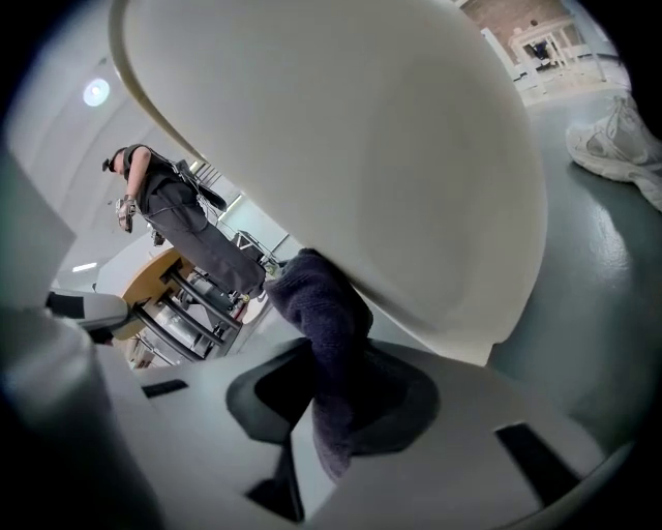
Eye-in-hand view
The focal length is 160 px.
Is it more than 1 metre from the camera to pixel 224,266?

no

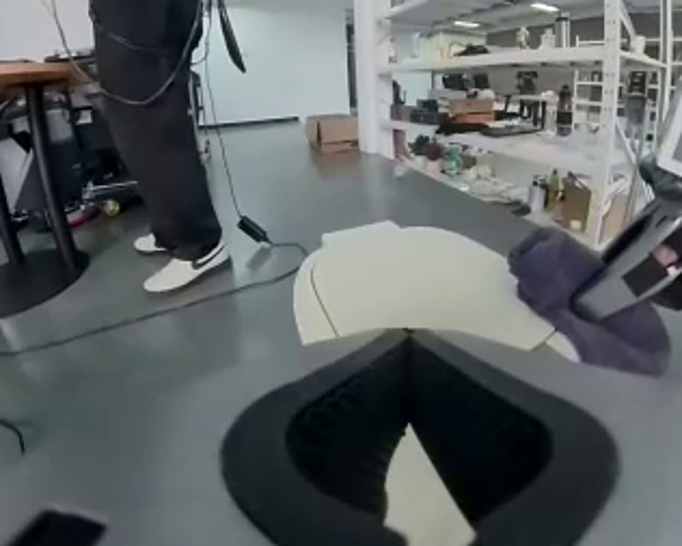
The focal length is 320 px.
Is it more than 0.69 metres from the camera to pixel 294,255?

yes

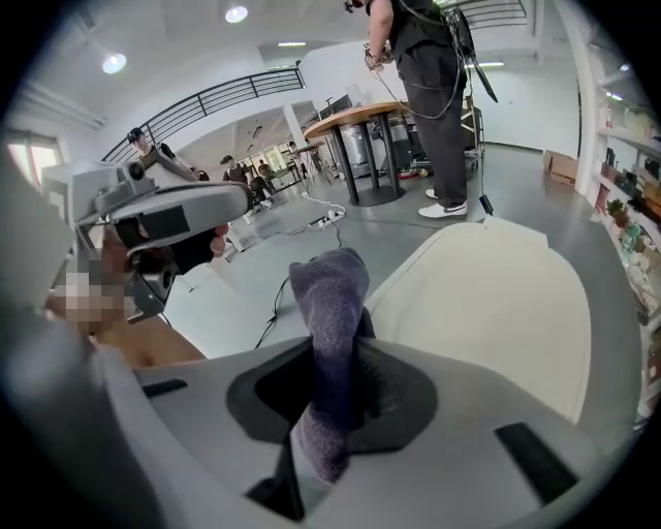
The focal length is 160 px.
Is it more than 0.59 metres from the camera to pixel 371,203?

yes

